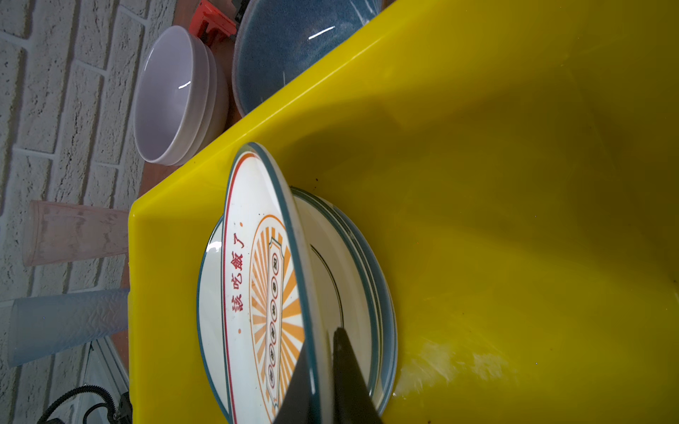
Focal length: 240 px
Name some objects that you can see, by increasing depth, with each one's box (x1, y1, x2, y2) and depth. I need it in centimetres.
- yellow plastic bin: [129, 0, 679, 424]; 15.0 cm
- blue ceramic bowl: [232, 0, 381, 116]; 23.3 cm
- white bowl: [177, 47, 229, 165]; 29.8 cm
- clear pink plastic cup: [23, 201, 129, 266]; 32.8 cm
- orange plastic object: [189, 0, 237, 47]; 34.6 cm
- white bowl: [133, 26, 209, 165]; 35.2 cm

